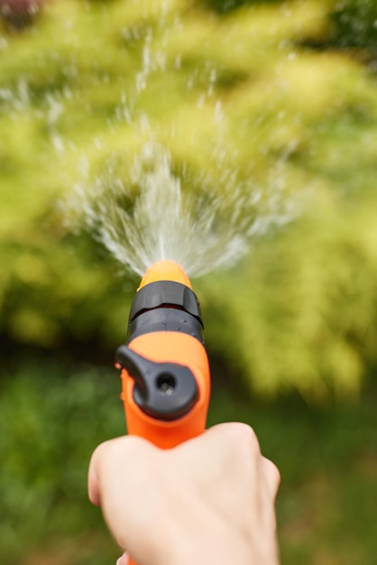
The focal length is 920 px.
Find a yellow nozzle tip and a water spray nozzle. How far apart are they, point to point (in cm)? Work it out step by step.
Yellow nozzle tip: pixel (165, 273), depth: about 52.8 cm
Water spray nozzle: pixel (164, 358), depth: about 47.1 cm
Offset in the image plane: about 4.4 cm
Depth offset = 52.8 - 47.1 = 5.7 cm
Total distance = sqrt(offset in the image plane^2 + depth offset^2) = sqrt(4.4^2 + 5.7^2) = 7.2 cm
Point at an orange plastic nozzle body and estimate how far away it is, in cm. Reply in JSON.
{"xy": [175, 355], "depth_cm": 47.6}
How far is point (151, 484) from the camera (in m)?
0.439
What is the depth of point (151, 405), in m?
0.453
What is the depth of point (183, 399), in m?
0.456
